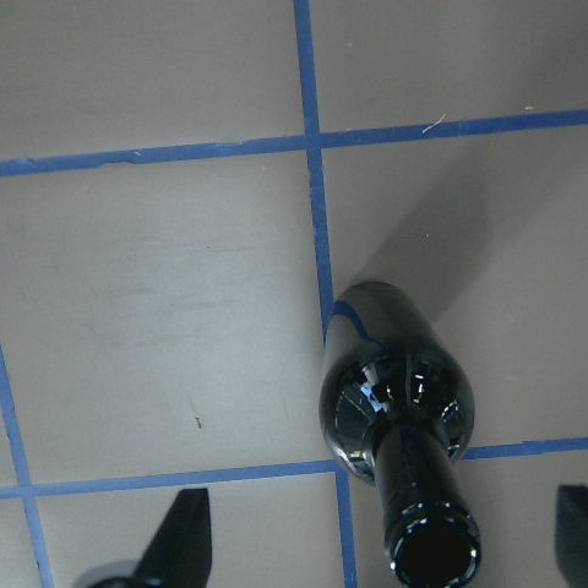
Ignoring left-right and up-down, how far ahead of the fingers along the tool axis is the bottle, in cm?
7.5
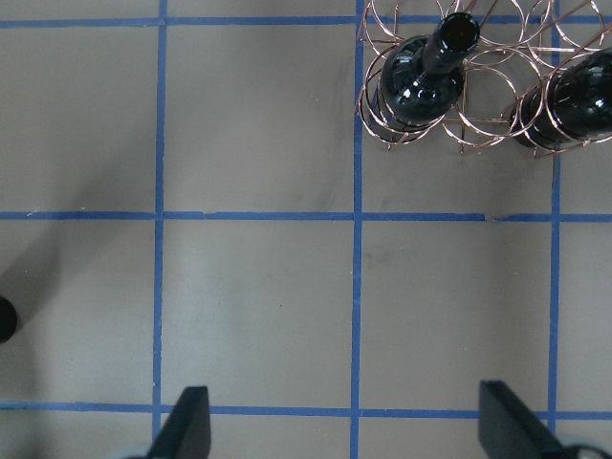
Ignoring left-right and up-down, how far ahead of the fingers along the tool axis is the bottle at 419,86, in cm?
20.8
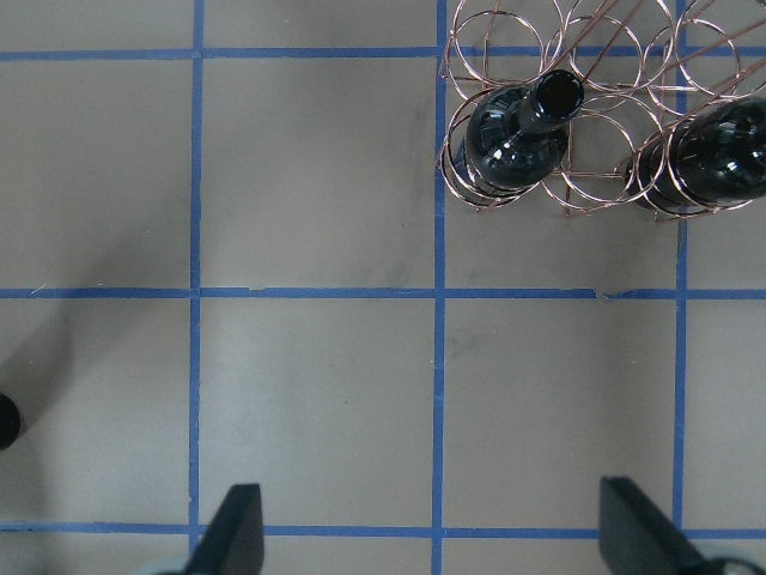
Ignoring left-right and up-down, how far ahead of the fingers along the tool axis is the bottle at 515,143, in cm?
21.4
